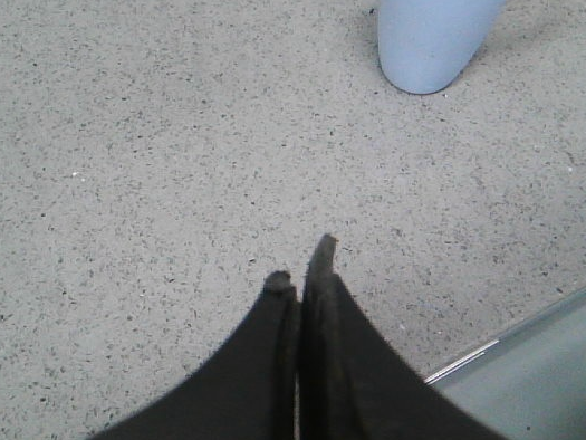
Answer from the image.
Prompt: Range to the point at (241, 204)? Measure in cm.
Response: 33.9 cm

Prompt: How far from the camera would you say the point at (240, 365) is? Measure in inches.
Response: 3.2 in

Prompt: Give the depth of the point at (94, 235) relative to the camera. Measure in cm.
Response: 33.0 cm

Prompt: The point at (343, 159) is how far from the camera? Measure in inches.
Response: 13.9 in

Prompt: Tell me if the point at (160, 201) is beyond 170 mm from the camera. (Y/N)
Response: Y

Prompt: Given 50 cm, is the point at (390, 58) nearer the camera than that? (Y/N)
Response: Y

